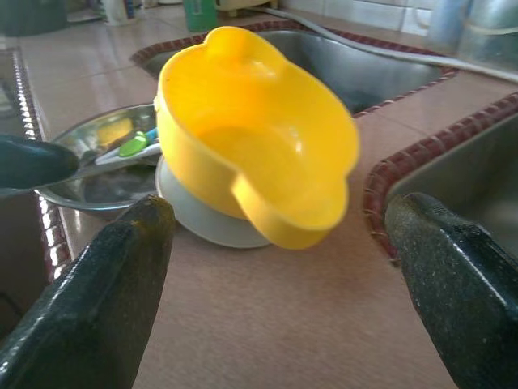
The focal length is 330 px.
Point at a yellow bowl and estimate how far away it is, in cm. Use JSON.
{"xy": [260, 141], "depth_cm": 21.1}
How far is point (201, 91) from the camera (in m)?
0.196
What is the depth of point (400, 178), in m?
0.242
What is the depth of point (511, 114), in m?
0.309
